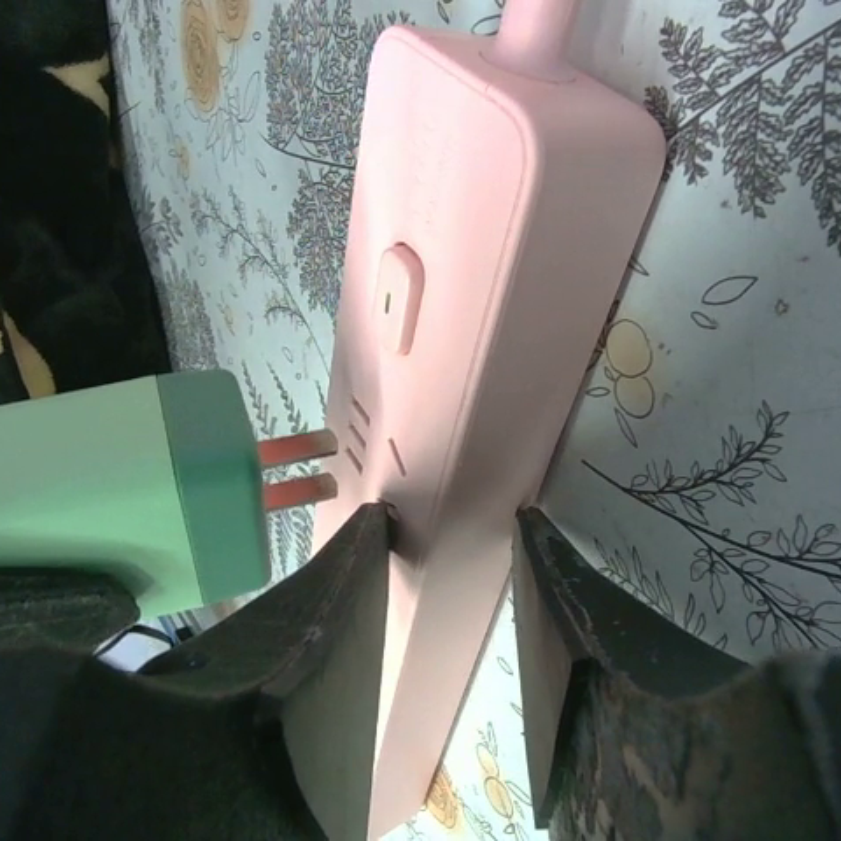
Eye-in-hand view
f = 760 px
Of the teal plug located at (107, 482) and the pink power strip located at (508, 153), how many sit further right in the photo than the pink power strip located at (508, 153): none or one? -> none
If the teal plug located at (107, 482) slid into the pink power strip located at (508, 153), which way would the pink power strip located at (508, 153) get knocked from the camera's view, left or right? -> right
